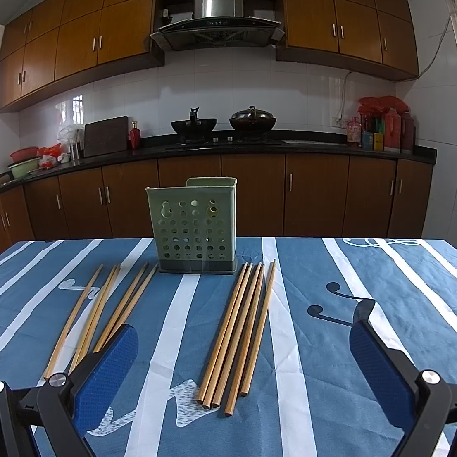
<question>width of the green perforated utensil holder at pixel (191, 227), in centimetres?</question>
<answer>13.1 centimetres</answer>
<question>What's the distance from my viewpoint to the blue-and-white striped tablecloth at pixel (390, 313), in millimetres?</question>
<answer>303 millimetres</answer>
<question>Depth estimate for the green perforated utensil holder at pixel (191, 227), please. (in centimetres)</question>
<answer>37.3 centimetres</answer>
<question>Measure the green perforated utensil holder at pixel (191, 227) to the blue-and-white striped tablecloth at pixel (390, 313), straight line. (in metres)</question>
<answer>0.311 metres</answer>
